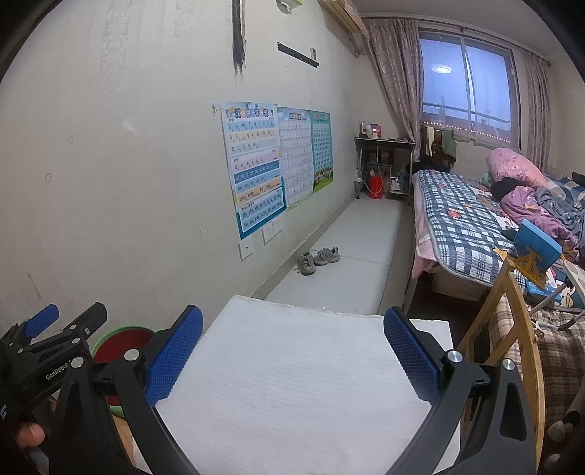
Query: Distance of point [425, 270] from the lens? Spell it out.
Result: six hundred twenty-five millimetres
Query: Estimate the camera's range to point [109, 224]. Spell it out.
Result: four hundred forty-eight millimetres
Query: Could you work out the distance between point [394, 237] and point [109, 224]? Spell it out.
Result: one thousand seven hundred ninety-five millimetres
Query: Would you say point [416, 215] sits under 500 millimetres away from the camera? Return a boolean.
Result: false
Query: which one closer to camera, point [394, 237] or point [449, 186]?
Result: point [449, 186]
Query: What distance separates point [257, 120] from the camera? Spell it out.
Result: eight hundred eighty-two millimetres
